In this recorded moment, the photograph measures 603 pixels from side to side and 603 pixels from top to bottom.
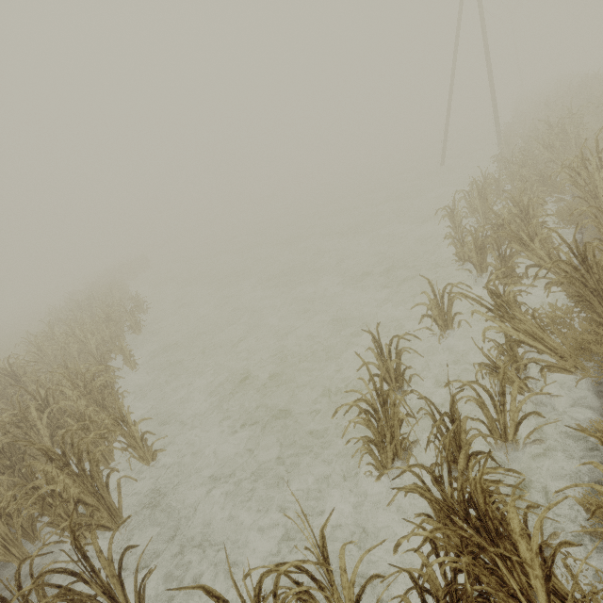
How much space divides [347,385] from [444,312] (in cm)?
235

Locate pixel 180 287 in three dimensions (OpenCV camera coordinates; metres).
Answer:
(-8.45, -0.95, 21.05)

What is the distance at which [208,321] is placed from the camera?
12.6 meters

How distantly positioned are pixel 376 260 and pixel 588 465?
367 inches

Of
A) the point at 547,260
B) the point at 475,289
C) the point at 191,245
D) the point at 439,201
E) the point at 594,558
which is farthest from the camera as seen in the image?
the point at 191,245

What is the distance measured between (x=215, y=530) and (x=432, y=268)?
856 cm

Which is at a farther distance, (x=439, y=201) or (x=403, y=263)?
(x=439, y=201)

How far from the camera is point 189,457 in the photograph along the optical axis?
5684 millimetres

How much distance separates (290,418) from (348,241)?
11.8 m

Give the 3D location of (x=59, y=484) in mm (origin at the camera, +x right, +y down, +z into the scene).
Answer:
(-3203, 2429, 3996)

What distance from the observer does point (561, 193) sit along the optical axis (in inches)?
355

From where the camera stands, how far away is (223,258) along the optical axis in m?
25.1

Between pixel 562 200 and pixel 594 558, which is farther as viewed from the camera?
pixel 562 200

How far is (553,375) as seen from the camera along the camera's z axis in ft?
14.6

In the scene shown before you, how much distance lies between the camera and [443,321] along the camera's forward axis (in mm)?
5453

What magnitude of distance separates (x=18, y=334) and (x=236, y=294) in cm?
2213

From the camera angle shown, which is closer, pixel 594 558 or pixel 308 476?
pixel 594 558

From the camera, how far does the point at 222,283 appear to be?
18312 millimetres

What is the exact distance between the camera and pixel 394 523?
11.9ft

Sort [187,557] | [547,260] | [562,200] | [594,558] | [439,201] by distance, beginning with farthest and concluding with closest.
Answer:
1. [439,201]
2. [562,200]
3. [547,260]
4. [187,557]
5. [594,558]

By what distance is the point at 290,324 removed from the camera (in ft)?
31.8

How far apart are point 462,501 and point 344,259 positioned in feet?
38.5
